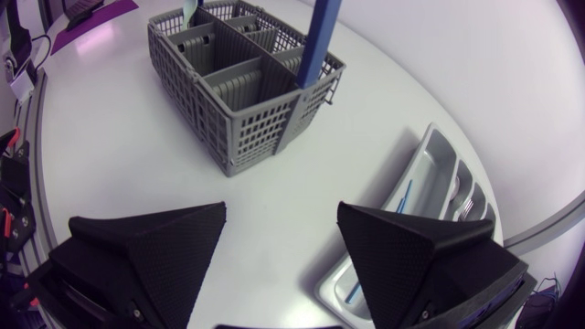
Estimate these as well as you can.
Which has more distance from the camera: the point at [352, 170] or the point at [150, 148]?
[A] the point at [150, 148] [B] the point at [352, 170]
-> [B] the point at [352, 170]
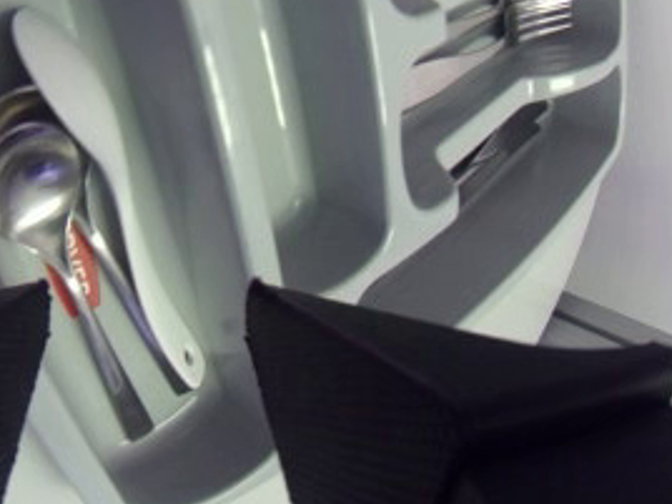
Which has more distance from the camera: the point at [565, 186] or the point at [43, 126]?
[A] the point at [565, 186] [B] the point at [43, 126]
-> [A] the point at [565, 186]
